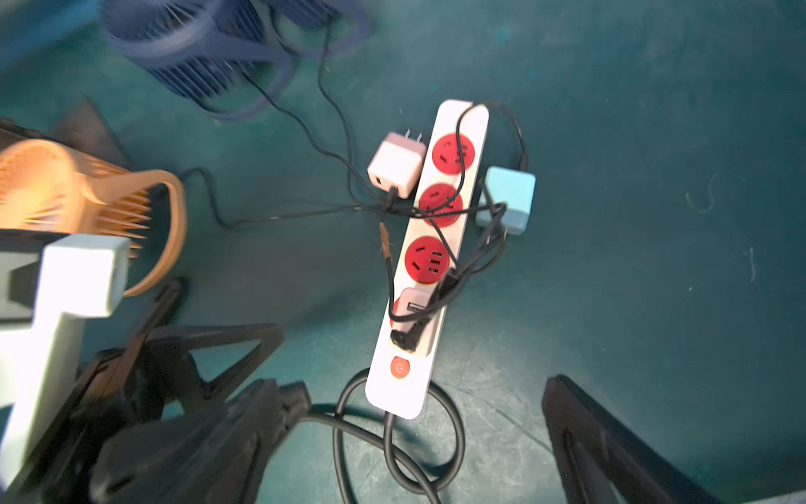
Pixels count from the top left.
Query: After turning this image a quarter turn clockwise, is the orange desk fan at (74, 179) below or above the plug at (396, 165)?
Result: Above.
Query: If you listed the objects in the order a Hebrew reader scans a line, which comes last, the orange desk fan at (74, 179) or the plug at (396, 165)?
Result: The orange desk fan.
